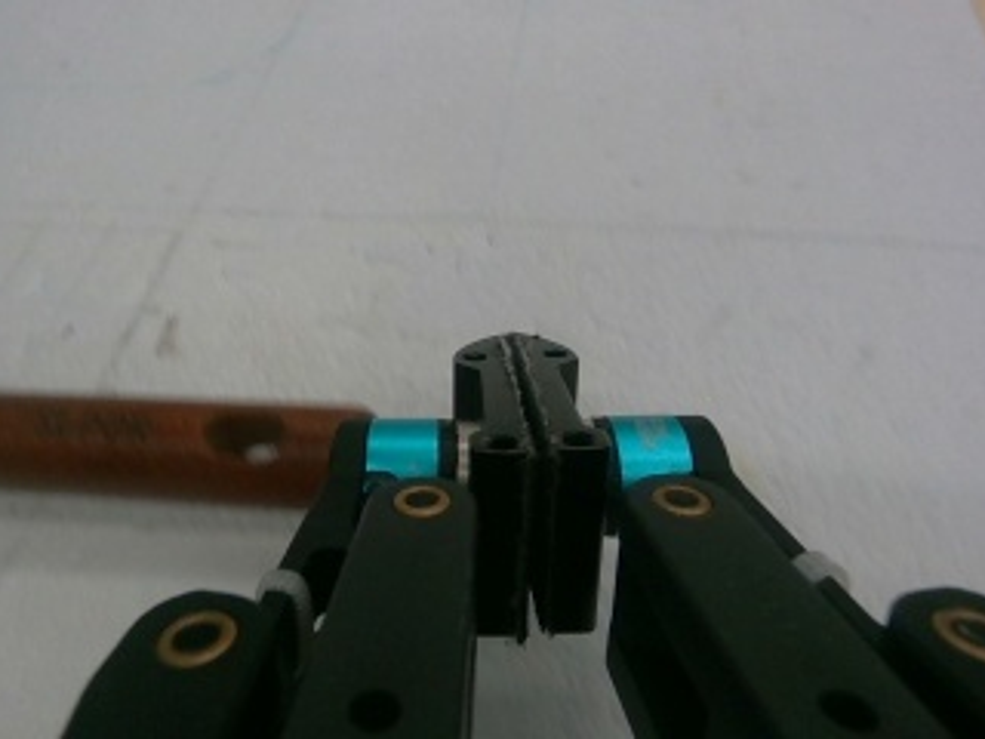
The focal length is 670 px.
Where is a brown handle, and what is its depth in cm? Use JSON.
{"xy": [220, 454], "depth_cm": 10.0}
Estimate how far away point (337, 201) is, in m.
0.17
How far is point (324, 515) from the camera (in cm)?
7.6
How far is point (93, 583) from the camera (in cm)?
11.7
